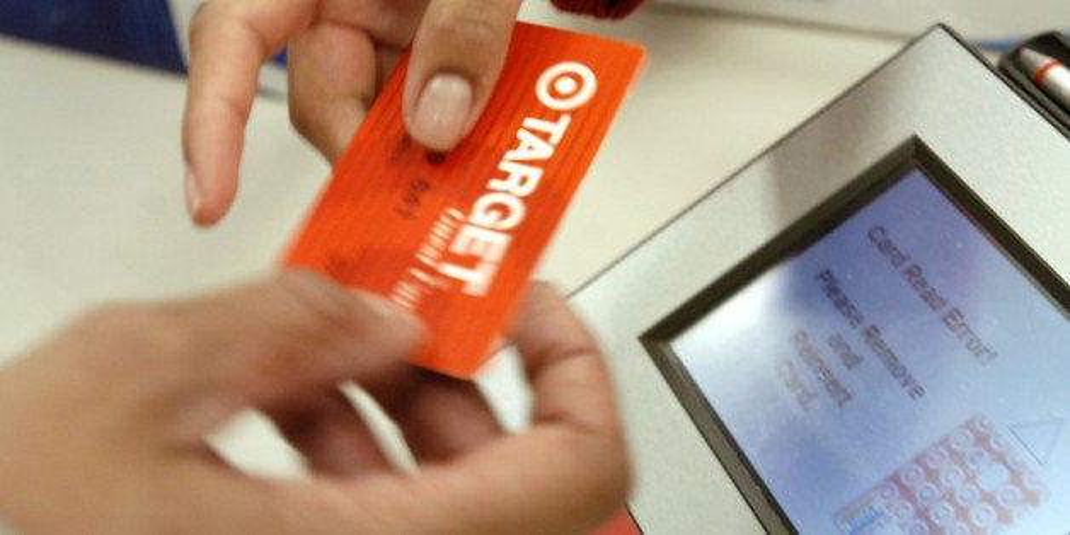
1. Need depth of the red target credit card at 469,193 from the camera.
34 centimeters.
